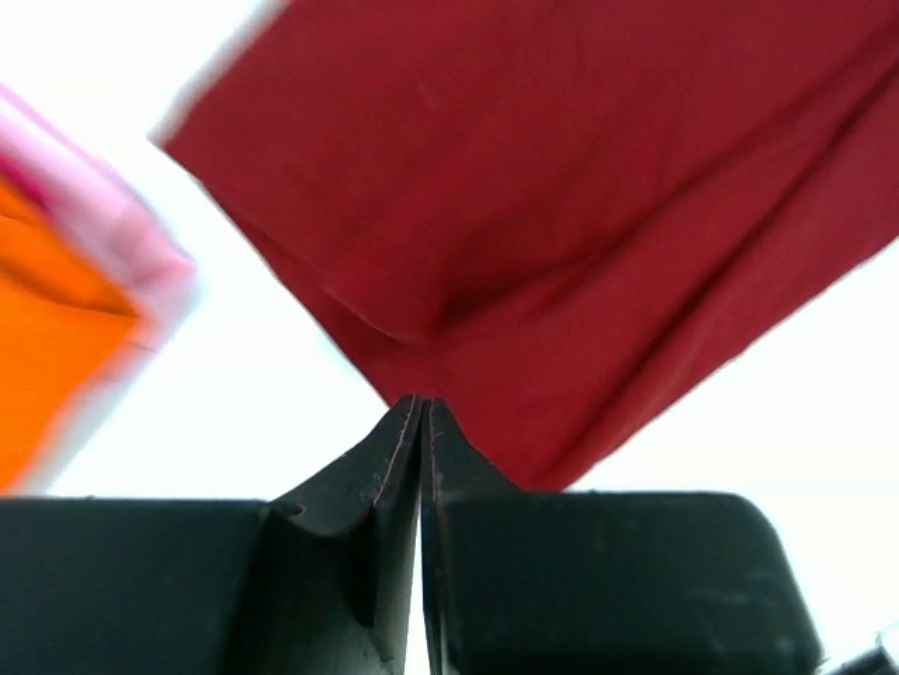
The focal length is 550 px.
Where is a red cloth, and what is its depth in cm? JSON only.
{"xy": [541, 210], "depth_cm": 21.2}
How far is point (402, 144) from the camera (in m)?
0.203
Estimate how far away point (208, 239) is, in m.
0.214
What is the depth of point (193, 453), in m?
0.243
